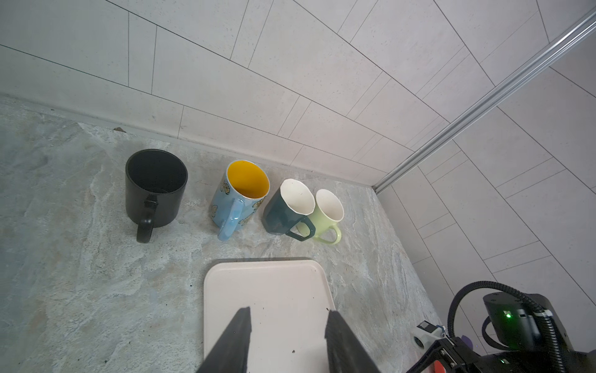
the black mug @ (156, 171) sideways distance from gripper (millimetres) ... left 218
approach-axis distance from the fingertips to the black mug @ (156, 171) (millimetres) ... 274
the blue mug @ (237, 213) distance from fingertips (millimetres) ... 259
